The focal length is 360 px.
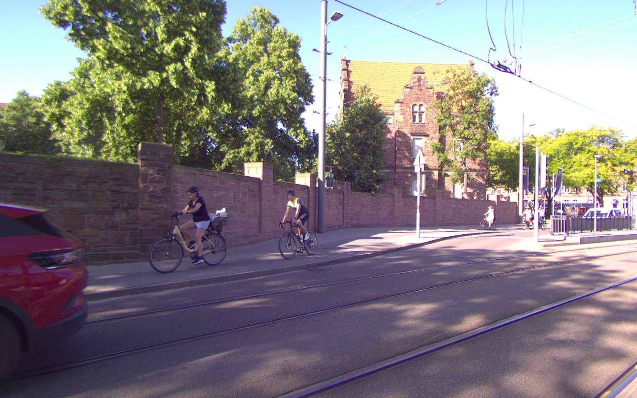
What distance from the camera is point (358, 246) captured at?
12.1 meters

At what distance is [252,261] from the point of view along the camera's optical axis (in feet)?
28.9

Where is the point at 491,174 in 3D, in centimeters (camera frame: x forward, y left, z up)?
(6348, -3048, 419)

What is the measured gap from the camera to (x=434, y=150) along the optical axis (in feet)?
143

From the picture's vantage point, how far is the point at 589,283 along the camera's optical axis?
730cm

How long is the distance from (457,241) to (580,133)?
148 feet

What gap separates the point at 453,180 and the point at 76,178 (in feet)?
130

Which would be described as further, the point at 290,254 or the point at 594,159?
the point at 594,159

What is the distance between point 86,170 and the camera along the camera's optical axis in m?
8.31

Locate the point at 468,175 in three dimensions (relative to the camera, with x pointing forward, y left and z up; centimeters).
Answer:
(3948, -1646, 244)

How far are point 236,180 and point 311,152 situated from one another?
84.1 feet

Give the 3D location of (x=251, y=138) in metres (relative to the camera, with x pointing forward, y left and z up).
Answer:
(31.52, 5.73, 5.02)

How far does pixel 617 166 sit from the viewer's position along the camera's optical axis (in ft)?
163

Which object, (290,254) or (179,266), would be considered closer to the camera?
(179,266)

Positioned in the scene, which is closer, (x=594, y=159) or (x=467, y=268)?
(x=467, y=268)

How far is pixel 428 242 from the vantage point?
15.0 metres

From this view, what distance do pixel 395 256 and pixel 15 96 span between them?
74660 millimetres

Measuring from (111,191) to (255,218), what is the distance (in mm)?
5045

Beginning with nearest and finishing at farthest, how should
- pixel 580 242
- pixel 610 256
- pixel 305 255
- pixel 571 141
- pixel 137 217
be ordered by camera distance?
pixel 137 217
pixel 305 255
pixel 610 256
pixel 580 242
pixel 571 141

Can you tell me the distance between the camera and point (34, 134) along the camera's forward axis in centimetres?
6068

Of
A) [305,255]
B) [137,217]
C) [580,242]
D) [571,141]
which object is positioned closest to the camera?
[137,217]

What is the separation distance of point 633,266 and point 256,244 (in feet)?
34.5

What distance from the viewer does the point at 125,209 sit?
343 inches
